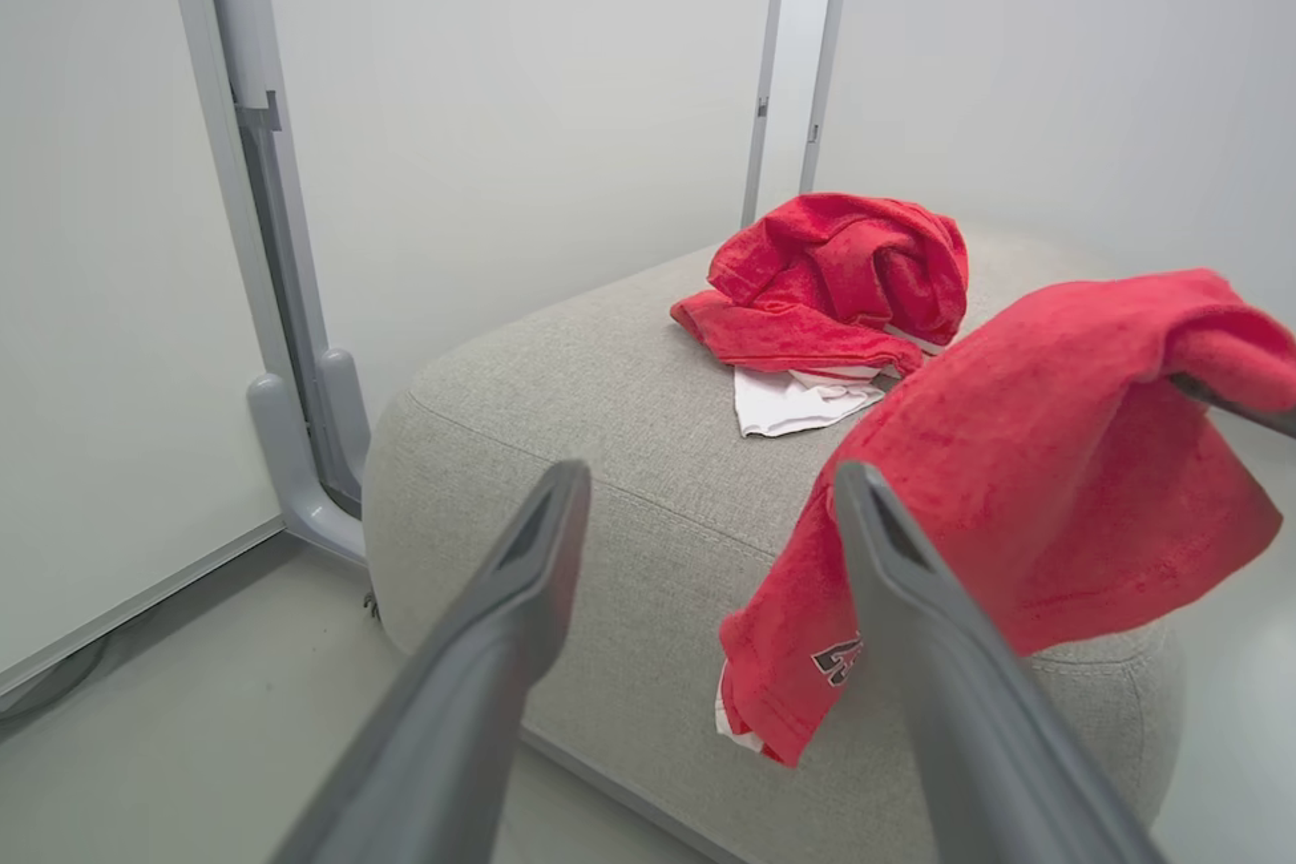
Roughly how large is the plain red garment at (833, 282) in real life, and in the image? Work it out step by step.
True size ~ 17.2 cm
Endpoints: (708, 279), (965, 287)
Apparent size = sqrt((965 - 708)**2 + (287 - 279)**2) = 257 px
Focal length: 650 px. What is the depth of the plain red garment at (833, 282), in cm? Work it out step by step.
Distance from the camera = focal length * true size / apparent size = 650 * 17.2 / 257 = 43.5 cm
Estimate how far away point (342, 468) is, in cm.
76.9
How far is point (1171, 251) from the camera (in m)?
1.13
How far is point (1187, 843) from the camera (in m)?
0.57
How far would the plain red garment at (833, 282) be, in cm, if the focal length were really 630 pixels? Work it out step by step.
Distance from the camera = focal length * true size / apparent size = 630 * 17.2 / 257 = 42.2 cm
